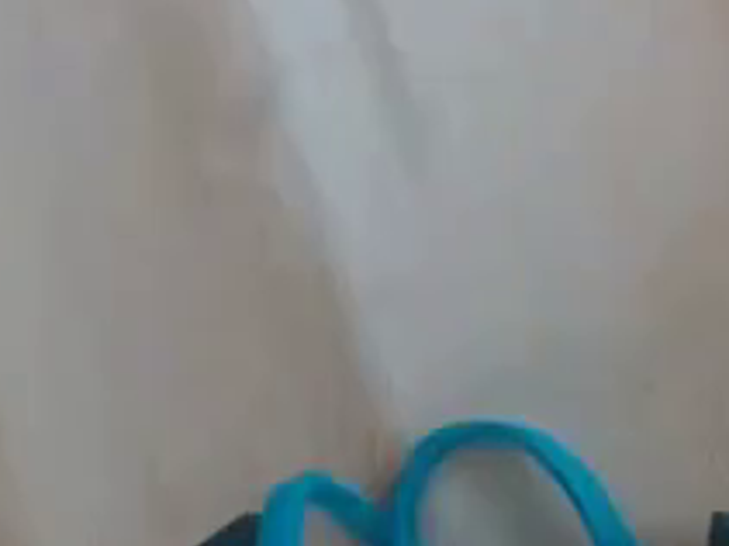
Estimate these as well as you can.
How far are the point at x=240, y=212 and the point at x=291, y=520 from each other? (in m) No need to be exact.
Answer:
about 0.03 meters
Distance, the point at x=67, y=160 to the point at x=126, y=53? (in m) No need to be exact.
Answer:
about 0.01 meters
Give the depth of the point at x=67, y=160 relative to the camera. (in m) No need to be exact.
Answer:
about 0.11 meters
